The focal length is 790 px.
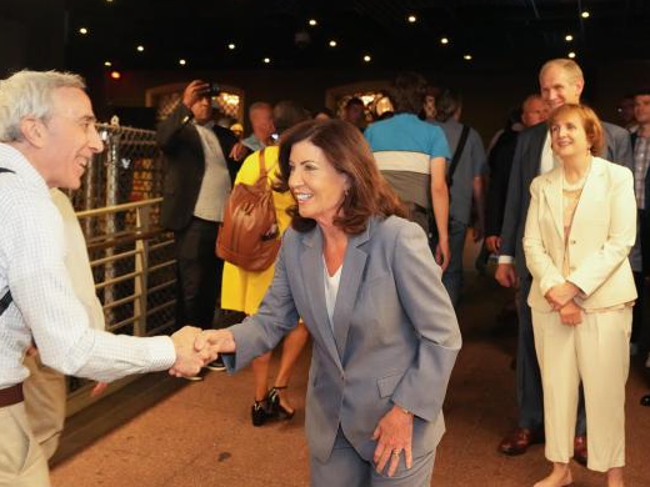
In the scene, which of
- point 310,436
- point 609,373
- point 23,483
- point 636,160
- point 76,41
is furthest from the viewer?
point 76,41

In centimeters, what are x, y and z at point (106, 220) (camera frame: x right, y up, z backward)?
(-137, 15, -490)

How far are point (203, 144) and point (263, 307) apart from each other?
2819mm

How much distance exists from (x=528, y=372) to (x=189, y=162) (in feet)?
7.69

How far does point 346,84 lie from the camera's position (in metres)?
19.6

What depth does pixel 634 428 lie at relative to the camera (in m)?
4.29

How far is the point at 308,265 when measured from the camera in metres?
2.04

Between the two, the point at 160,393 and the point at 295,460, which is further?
the point at 160,393

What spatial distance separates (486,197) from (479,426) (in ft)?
5.60

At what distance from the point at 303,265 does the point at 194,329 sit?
0.36 m

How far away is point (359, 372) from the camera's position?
77.3 inches

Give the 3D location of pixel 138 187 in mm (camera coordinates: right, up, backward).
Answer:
(-1418, 422, -5915)

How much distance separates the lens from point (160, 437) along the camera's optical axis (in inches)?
154

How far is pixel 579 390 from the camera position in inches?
142

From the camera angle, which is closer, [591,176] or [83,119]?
[83,119]

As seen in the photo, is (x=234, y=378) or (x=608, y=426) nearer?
(x=608, y=426)

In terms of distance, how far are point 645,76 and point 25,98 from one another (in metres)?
18.1

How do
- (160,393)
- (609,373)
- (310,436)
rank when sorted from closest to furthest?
1. (310,436)
2. (609,373)
3. (160,393)

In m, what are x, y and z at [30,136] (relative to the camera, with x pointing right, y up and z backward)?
(-0.69, 0.25, -1.81)

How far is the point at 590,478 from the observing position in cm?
359

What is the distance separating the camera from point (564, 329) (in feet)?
10.8

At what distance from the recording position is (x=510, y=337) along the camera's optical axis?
20.2 ft

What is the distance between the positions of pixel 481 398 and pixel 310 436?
2.83 meters
